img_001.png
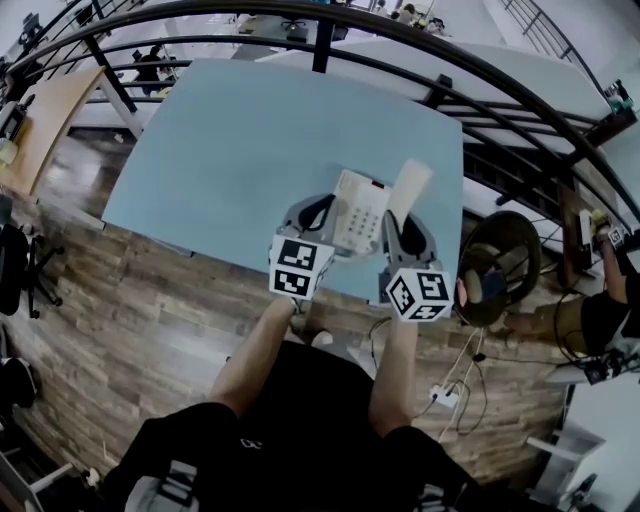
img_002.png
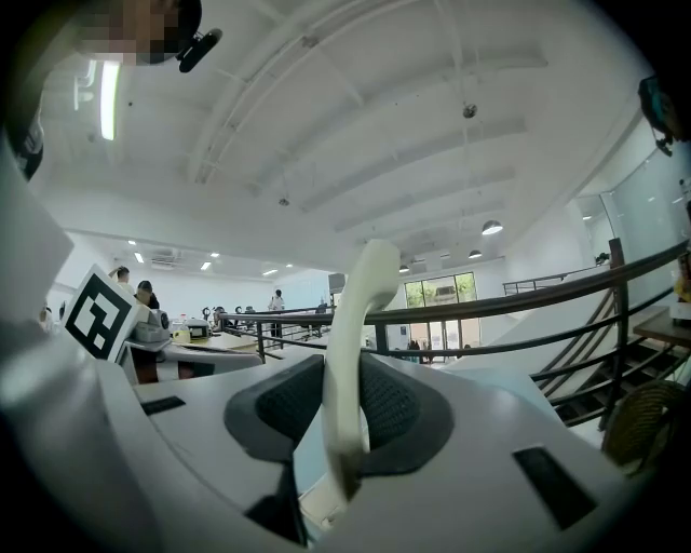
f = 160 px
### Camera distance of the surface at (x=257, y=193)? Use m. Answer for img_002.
3.25 m

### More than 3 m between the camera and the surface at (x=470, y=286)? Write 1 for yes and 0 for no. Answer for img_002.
1

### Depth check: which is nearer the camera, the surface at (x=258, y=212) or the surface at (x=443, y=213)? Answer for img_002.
the surface at (x=258, y=212)

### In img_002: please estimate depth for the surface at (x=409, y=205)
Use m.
4.10 m

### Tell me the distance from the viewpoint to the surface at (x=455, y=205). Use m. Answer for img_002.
4.00 m

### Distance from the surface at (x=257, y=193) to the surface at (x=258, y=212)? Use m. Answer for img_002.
0.43 m

